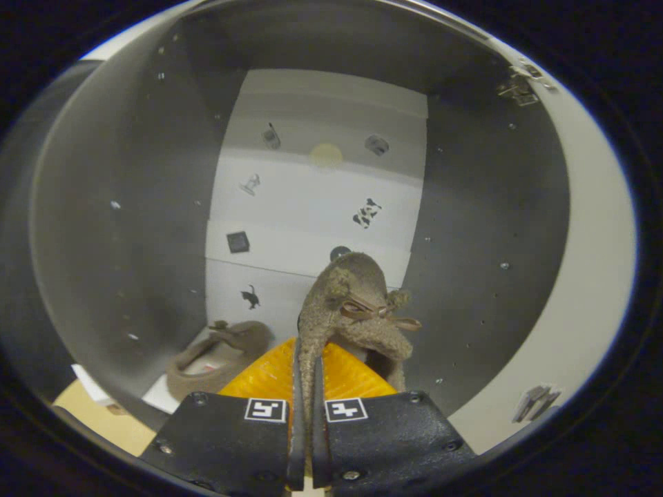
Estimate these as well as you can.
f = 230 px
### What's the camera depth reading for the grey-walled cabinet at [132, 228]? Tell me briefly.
It's 16.9 centimetres away.

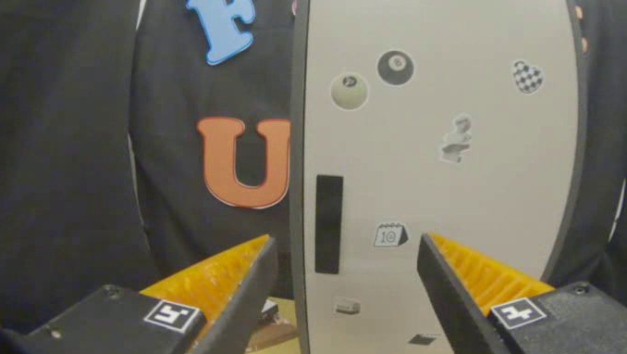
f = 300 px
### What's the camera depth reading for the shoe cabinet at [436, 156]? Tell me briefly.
It's 33.3 centimetres away.

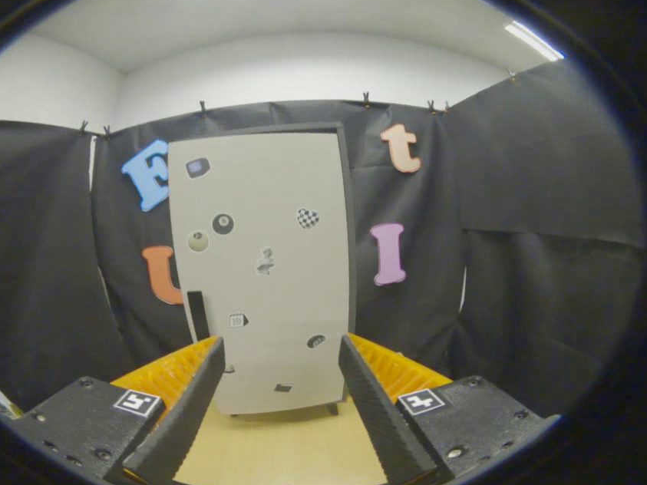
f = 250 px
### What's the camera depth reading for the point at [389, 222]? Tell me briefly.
It's 114.0 centimetres away.

